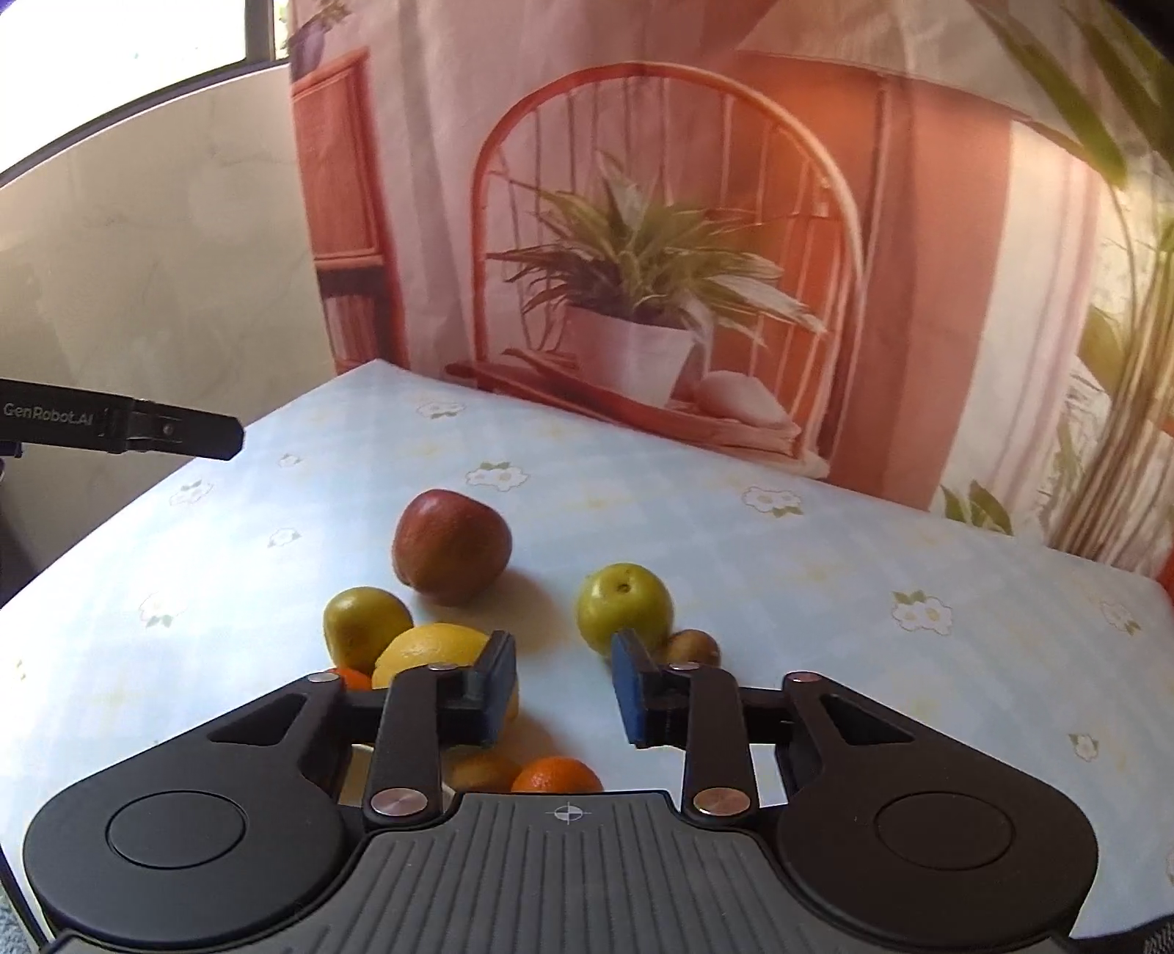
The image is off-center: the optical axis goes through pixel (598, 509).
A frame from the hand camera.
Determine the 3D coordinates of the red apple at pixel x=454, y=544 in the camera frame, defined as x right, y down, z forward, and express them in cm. (-5.5, 1.6, 27.2)
